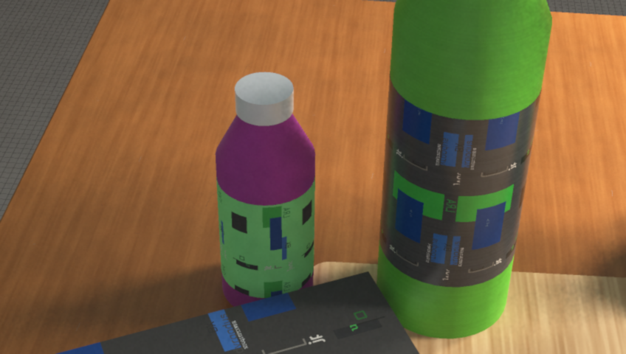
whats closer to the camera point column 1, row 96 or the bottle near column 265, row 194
bottle near column 265, row 194
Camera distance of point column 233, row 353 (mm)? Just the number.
587
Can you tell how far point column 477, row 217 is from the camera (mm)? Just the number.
574
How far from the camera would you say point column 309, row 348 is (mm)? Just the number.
590
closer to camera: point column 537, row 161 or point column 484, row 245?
point column 484, row 245
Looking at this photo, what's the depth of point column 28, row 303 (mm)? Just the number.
648
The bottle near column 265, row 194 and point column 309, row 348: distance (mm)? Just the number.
84
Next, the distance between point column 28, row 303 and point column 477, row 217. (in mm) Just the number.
263
